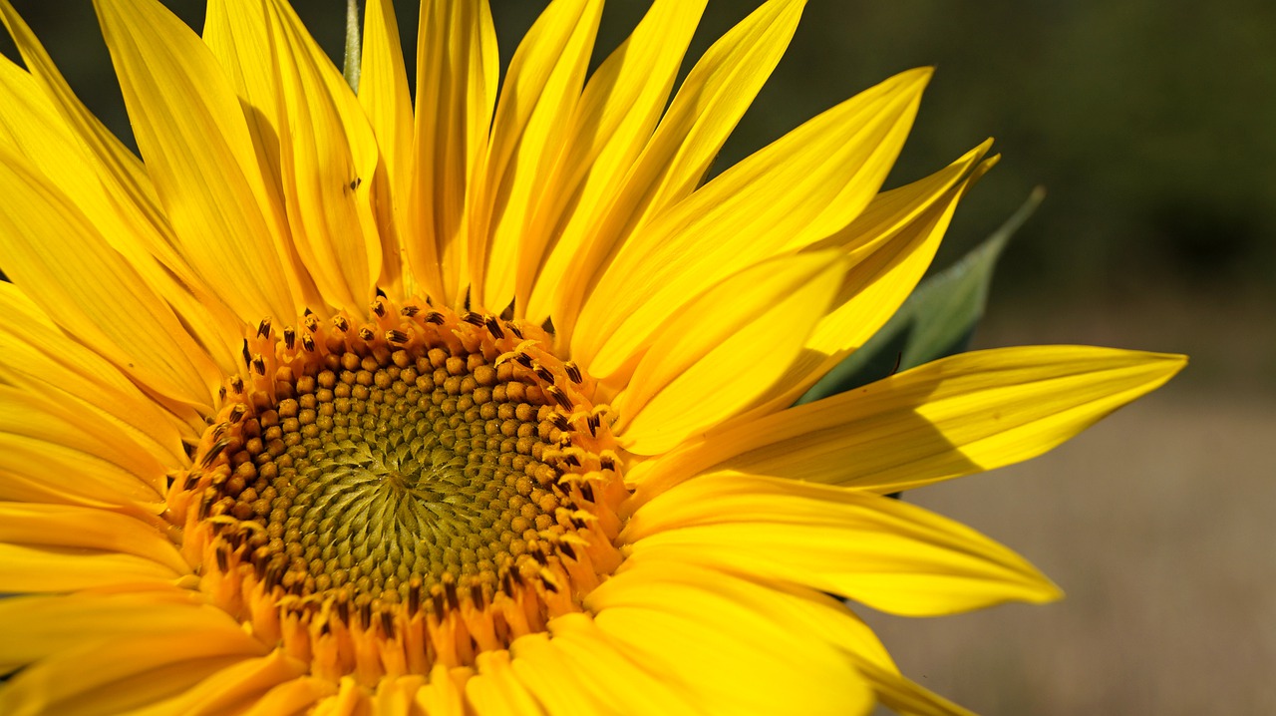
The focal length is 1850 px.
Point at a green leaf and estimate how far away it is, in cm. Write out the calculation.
Pixel: (928, 317)
Edges: (797, 404), (1043, 196)
Span in the image = √((1043 − 797)² + (404 − 196)²) = 322 px
Real span ≈ 5.5 cm
Depth = focal length × real span / span in the image = 1850 × 5.5 / 322 = 31.6 cm
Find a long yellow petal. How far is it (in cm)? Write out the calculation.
Pixel: (937, 419)
Edges: (646, 477), (1181, 365)
Span in the image = √((1181 − 646)² + (477 − 365)²) = 547 px
Real span ≈ 8.4 cm
Depth = focal length × real span / span in the image = 1850 × 8.4 / 547 = 28.4 cm
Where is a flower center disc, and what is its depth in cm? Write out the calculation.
Pixel: (402, 489)
Edges: (172, 520), (613, 462)
Span in the image = √((613 − 172)² + (520 − 462)²) = 445 px
Real span ≈ 7.5 cm
Depth = focal length × real span / span in the image = 1850 × 7.5 / 445 = 31.2 cm
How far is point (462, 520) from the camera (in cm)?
31.3
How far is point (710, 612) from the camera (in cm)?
27.3
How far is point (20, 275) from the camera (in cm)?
29.7
